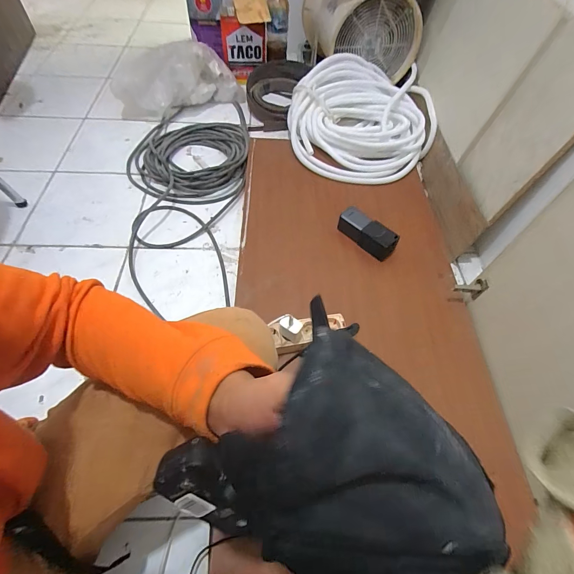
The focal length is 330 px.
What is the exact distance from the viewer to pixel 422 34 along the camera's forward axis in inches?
47.18

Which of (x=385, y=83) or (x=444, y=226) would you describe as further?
(x=385, y=83)

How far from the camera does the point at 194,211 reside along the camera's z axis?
1003 mm

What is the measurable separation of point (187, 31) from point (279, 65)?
816 mm

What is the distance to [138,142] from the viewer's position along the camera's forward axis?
1.17 metres

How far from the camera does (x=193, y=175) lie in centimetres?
103.3

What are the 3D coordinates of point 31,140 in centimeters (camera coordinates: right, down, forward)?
(-87.1, -50.1, 111.2)

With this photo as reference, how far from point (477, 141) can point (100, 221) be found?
1087 millimetres

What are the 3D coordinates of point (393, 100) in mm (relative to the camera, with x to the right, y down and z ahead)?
(370, -650, 1134)

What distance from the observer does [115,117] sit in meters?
1.24

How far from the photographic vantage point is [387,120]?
1.16m

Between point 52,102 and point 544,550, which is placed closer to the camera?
point 544,550

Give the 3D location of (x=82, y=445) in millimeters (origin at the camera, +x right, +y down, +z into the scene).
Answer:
(-219, 170, 349)

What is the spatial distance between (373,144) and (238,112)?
0.63 m

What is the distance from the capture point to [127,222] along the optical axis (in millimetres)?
969

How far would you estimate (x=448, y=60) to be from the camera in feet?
3.65

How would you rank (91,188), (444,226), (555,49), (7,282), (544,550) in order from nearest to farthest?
(544,550), (7,282), (555,49), (444,226), (91,188)

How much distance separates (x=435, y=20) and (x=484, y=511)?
1504 millimetres

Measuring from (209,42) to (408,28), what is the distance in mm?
783

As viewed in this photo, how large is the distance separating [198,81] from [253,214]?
0.71 m

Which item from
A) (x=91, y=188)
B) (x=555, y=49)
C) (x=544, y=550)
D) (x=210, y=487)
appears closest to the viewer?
(x=544, y=550)

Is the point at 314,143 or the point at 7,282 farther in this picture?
the point at 314,143

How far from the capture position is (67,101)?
4.264 feet
